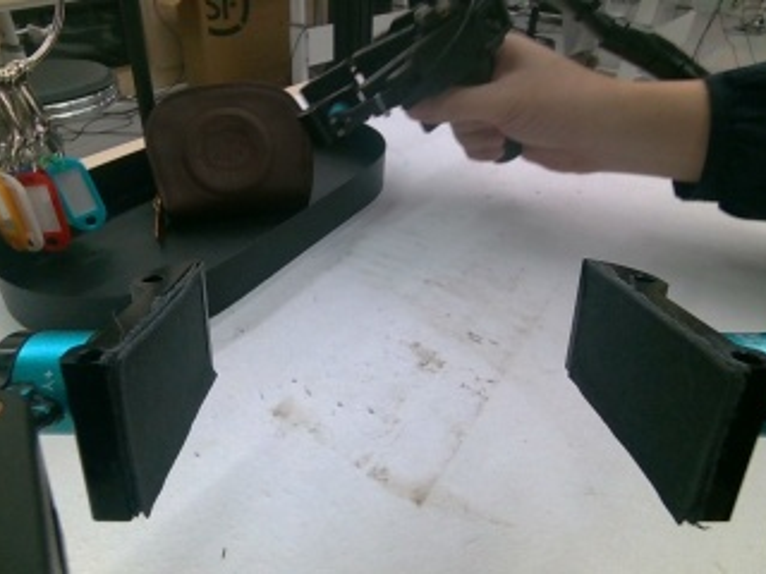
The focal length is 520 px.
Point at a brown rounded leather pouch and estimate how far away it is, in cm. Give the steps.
Location: (226, 139)
Edges: (148, 157), (311, 143)
Size in the image = √((311 − 148)² + (157 − 143)²) = 164 px
Actual size ≈ 10.1 cm
Distance = focal length × actual size / size in the image = 520 × 10.1 / 164 = 32.0 cm
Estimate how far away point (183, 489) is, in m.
0.198
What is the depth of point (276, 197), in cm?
35.0
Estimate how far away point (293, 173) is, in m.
0.341
